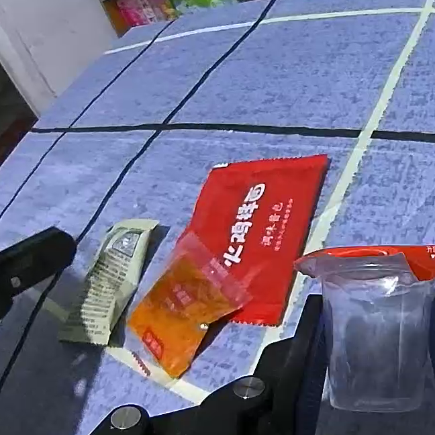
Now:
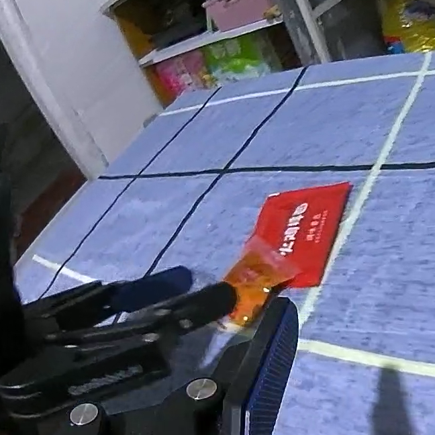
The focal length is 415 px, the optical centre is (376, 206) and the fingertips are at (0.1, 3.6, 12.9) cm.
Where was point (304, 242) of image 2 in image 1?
[258, 247]
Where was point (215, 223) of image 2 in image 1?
[143, 203]
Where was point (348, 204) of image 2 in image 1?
[324, 190]
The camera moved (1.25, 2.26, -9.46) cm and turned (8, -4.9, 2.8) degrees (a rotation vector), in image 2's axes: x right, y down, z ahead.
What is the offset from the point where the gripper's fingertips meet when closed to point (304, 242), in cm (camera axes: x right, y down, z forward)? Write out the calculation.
Match in image 1: (258, 247)
Lens distortion: small
Without the rotation = (258, 247) rotated by (-8, 4.9, -2.8) degrees = (297, 310)
Shift in y = 310 − 242 = 68 px
Pixels from centre = 310 − 206 = 104 px
Depth = (focal length × move down − pixels from centre × move ahead) ÷ shift = (415 × 2.26 − 104 × (-9.46)) ÷ 68 = (937.9 − (-983.84)) ÷ 68 = 1921.74 ÷ 68 = 28.3 cm
Right of the camera = (x − centre x) × depth ÷ focal length = (304 − 376) × 28.3 ÷ 415 = -4.9 cm
Down from the camera = (y − centre y) × depth ÷ focal length = (242 − 206) × 28.3 ÷ 415 = 2.5 cm
Offset = (right, down, depth) − fingertips = (-4.9, 2.5, 28.3) − (0.1, 3.6, 12.9) = (-5.0, -1.1, 15.4) cm
Would closing now pinch that exact spot? no
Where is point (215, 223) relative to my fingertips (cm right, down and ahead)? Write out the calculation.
Match in image 1: (143, 203)
Lens distortion: noticeable, but triangulation still works here
Without the rotation = (143, 203) rotated by (-8, 4.9, -2.8) degrees = (187, 270)
Shift in y = 270 − 223 = 47 px
Pixels from centre = 270 − 206 = 64 px
Depth = (focal length × move down − pixels from centre × move ahead) ÷ shift = (415 × 2.26 − 64 × (-9.46)) ÷ 47 = (937.9 − (-605.44)) ÷ 47 = 1543.34 ÷ 47 = 32.8 cm
Right of the camera ≈ -13.4 cm
Down from the camera ≈ 1.4 cm
Offset = (right, down, depth) − fingertips = (-13.4, 1.4, 32.8) − (0.1, 3.6, 12.9) = (-13.5, -2.2, 19.9) cm
Would closing now pinch that exact spot? no
